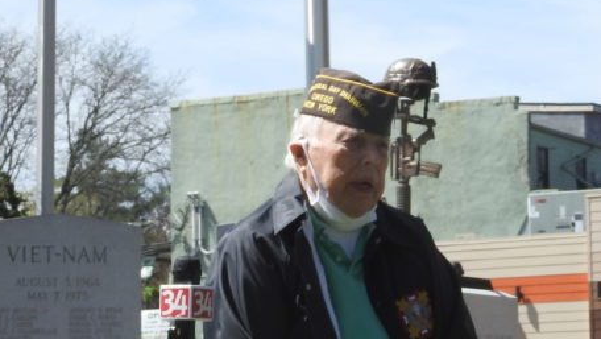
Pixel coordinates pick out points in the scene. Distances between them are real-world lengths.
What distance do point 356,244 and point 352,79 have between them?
0.45m

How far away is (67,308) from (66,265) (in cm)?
37

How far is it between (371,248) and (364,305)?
0.57ft

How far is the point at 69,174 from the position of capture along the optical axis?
2154 inches

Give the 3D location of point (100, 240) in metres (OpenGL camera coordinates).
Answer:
(-1.79, -0.64, -15.22)

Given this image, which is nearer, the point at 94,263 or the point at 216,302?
the point at 216,302

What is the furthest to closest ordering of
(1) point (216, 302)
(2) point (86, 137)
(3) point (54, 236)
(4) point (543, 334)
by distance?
(2) point (86, 137) → (4) point (543, 334) → (3) point (54, 236) → (1) point (216, 302)

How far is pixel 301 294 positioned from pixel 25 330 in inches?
411

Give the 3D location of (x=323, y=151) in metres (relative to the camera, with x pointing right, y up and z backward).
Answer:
(0.06, 0.05, -4.58)

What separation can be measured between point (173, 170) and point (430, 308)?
5099 centimetres

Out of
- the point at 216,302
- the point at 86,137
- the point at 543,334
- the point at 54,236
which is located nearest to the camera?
the point at 216,302

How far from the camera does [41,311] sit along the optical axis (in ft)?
48.2

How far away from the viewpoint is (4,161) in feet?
173

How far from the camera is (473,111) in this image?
166ft

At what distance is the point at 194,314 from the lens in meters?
17.2

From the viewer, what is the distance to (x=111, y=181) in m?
55.3

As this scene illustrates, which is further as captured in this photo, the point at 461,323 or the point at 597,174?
the point at 597,174

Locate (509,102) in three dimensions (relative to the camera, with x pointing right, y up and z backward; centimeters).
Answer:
(613, 197, -5005)

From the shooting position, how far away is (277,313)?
4.40m

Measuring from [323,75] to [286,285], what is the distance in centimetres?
64

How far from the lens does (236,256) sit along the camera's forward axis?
4477mm

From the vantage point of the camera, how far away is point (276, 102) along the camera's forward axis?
53.8 m
